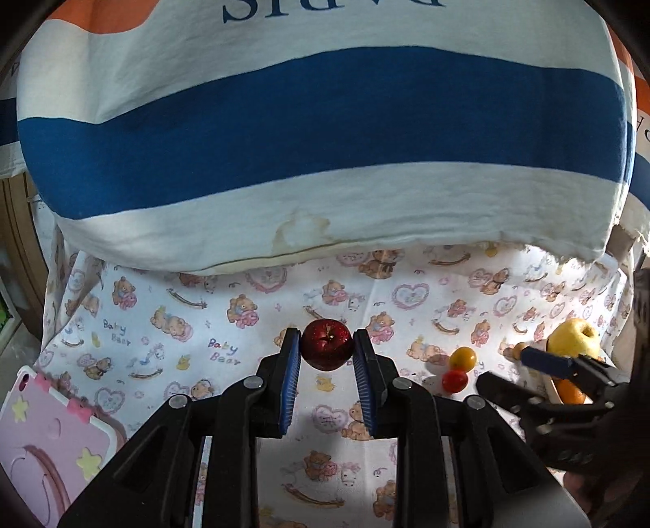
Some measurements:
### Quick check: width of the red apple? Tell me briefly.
Close to 1.0 inches.

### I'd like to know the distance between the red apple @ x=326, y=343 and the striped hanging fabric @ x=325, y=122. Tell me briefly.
approx 4.1 inches

